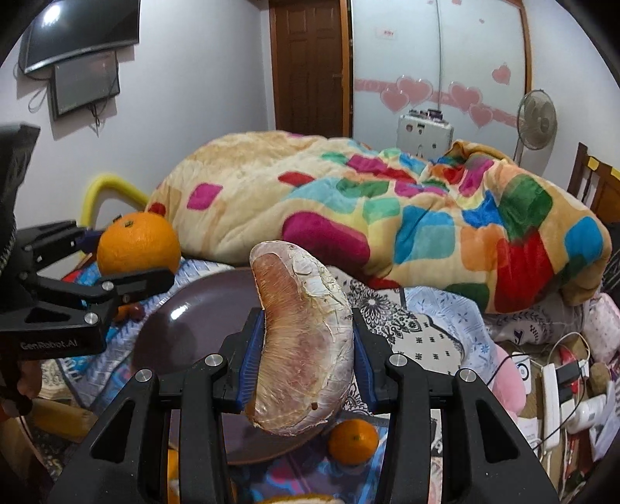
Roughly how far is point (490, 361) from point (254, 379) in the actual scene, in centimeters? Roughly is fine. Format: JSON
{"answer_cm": 37}

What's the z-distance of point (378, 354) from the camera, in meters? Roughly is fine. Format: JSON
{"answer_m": 0.08}

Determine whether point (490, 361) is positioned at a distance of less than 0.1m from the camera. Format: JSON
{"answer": false}

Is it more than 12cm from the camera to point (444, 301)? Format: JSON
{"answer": true}

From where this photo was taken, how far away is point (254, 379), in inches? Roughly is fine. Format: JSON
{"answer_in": 3}

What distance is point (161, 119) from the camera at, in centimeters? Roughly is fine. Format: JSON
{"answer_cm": 116}

